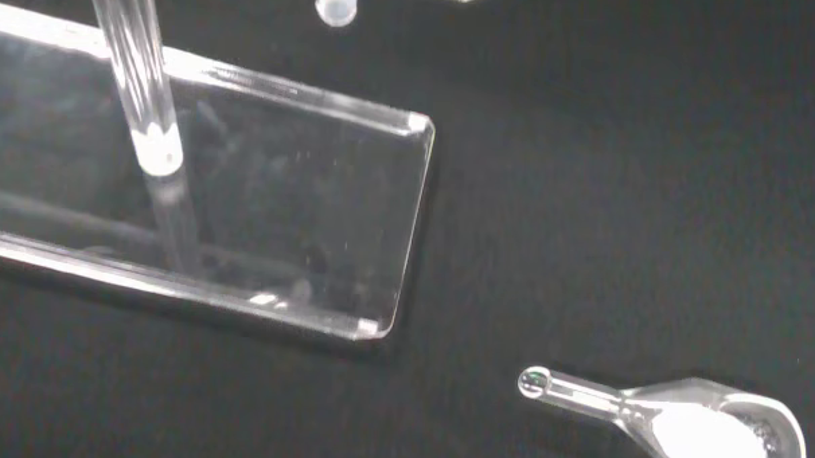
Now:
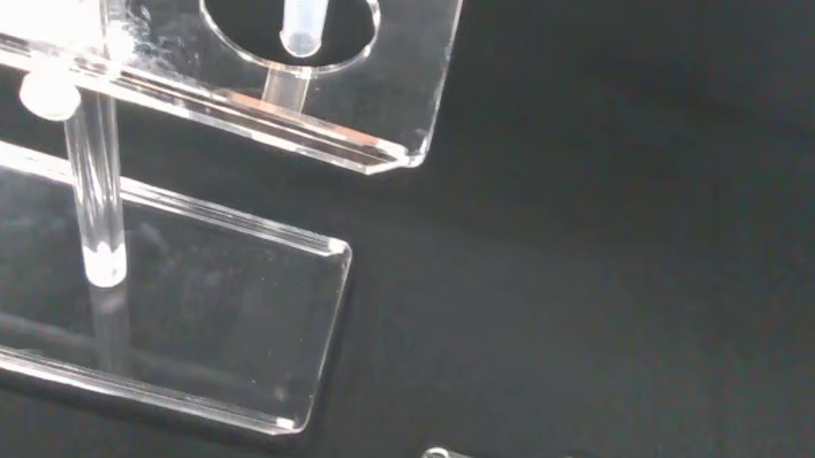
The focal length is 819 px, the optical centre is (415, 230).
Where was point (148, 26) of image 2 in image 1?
out of view
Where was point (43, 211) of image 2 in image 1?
[88, 93]
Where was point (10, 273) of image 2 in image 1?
[55, 161]
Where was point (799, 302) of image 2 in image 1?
out of view
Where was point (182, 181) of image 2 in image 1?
[238, 55]
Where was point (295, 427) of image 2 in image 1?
[379, 330]
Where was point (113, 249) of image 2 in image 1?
[165, 130]
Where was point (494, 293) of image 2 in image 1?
[603, 178]
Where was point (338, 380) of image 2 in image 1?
[425, 279]
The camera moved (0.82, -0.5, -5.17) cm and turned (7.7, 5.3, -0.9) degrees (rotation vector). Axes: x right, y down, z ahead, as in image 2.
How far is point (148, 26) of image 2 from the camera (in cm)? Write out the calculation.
In image 1: out of view, so can't triangulate
Depth: about 20.0 cm
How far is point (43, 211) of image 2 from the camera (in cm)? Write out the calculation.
In image 1: (88, 93)
Lens distortion: small
With the camera's turn undone = (88, 93) rotated by (-7.7, -5.3, 0.9) degrees = (3, 195)
Shift in x = 3 - 43 = -40 px
Pixels from centre = 3 - 415 = -412 px
Depth = (focal length * move right - pixels from centre * move ahead) / shift = (819 * 0.82 - (-412) * (-5.17)) / (-40) = (671.58 - 2130.04) / (-40) = -1458.46 / (-40) = 36.5 cm
